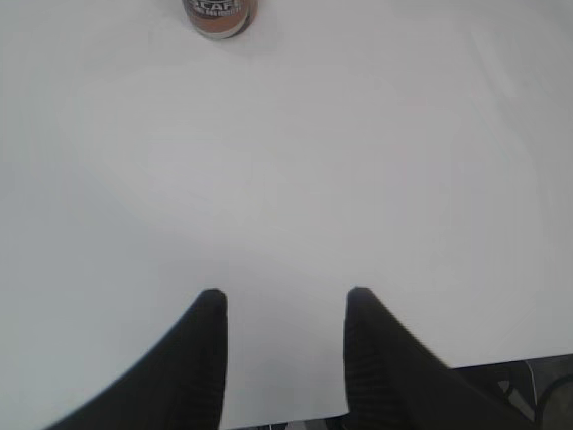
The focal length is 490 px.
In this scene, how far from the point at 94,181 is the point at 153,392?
33.1cm

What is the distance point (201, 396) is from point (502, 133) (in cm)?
37.2

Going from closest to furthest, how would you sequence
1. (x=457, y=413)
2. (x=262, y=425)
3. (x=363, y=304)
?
(x=457, y=413)
(x=363, y=304)
(x=262, y=425)

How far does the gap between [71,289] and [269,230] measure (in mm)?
154

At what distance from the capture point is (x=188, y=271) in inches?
14.85

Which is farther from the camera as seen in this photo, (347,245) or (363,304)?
(347,245)

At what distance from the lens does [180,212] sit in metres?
0.380

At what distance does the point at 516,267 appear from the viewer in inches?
15.35

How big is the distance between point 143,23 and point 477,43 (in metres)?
0.268

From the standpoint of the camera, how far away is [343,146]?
1.280ft

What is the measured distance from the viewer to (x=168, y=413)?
7.1 cm

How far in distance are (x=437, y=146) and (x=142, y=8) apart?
25.8 centimetres

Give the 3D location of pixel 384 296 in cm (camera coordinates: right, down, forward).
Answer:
(7.5, 6.2, 38.4)

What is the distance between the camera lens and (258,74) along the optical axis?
1.282 feet

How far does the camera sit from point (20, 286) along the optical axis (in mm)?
371

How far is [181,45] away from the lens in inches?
15.32

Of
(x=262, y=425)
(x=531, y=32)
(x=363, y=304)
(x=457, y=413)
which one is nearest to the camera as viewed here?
(x=457, y=413)

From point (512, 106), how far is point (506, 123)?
1.5 cm

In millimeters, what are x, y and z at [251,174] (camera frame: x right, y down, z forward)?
(-27, -32, 385)

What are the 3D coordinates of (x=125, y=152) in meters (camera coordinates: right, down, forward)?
(-0.124, -0.048, 0.381)

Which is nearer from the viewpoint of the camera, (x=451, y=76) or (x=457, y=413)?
(x=457, y=413)

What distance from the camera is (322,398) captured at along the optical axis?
1.236ft

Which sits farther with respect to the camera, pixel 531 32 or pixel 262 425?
pixel 531 32
